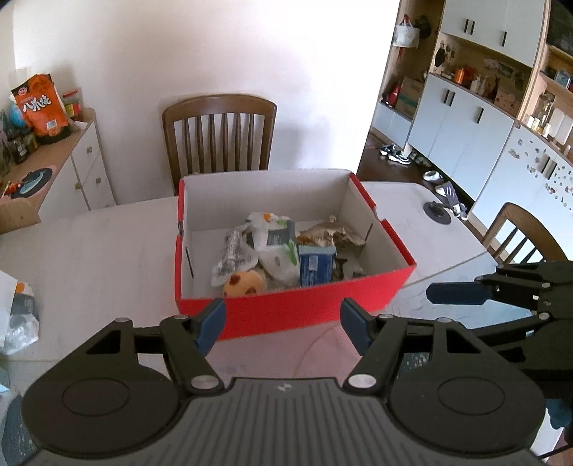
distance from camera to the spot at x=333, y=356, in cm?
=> 31.8 cm.
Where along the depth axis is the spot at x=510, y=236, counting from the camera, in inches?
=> 28.4 in.
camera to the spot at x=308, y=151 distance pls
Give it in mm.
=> 1284 mm.
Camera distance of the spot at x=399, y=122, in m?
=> 2.439 m.
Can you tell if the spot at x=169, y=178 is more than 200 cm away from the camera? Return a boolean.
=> False
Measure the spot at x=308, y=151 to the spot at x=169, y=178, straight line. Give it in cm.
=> 68.2 cm.
